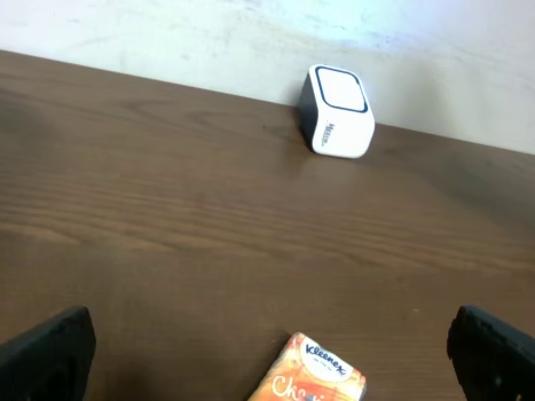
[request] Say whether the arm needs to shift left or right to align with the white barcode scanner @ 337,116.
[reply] Right
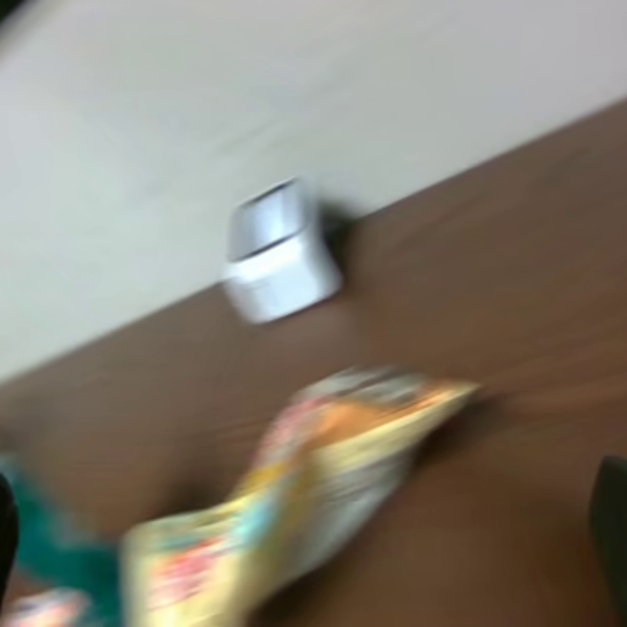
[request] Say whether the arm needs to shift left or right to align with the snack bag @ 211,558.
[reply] Left
